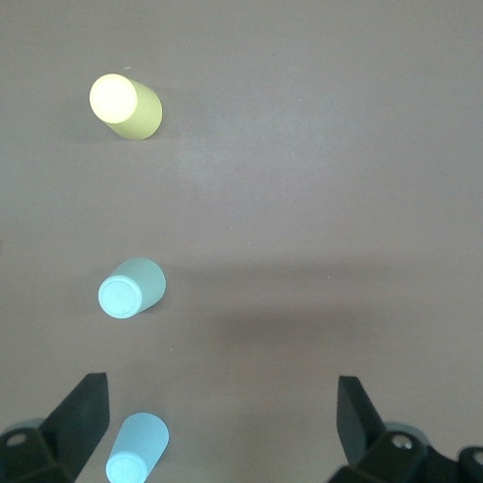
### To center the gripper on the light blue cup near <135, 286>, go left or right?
left

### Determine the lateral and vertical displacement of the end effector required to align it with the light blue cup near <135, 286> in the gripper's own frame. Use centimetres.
left by 13.3 centimetres / down by 3.1 centimetres

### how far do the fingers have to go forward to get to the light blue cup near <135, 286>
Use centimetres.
roughly 32.0 centimetres

